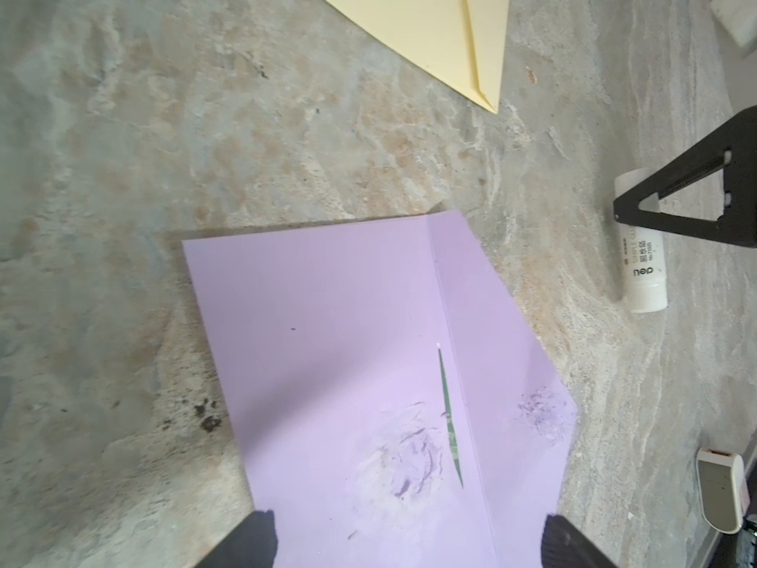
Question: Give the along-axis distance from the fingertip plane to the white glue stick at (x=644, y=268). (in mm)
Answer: About 193mm, forward only.

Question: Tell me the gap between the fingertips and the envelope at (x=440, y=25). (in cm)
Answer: About 22.6cm from the envelope at (x=440, y=25).

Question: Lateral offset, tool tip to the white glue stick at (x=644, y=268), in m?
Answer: 0.181m right to line up with the white glue stick at (x=644, y=268).

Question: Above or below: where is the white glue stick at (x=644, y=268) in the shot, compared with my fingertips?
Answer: In the shot, the white glue stick at (x=644, y=268) is above the fingertips.

